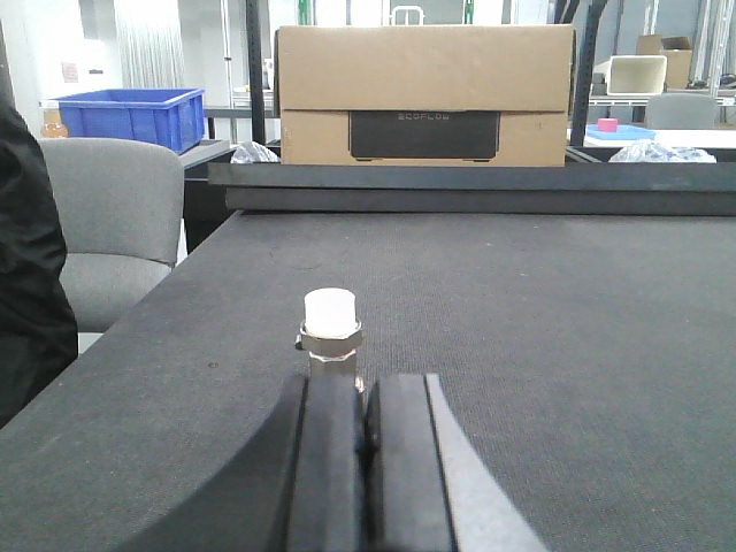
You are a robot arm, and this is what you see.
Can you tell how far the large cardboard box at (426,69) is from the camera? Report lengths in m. Looks like 0.853 m.
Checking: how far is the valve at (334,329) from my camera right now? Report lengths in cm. It's roughly 35.6 cm from the lens.
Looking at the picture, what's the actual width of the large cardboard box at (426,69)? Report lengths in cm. 20.6 cm
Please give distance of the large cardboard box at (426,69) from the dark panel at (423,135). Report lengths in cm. Roughly 9.6 cm in a straight line.
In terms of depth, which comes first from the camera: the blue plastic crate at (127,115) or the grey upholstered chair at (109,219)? The grey upholstered chair is closest.
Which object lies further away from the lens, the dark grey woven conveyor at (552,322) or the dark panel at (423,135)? It's the dark panel.
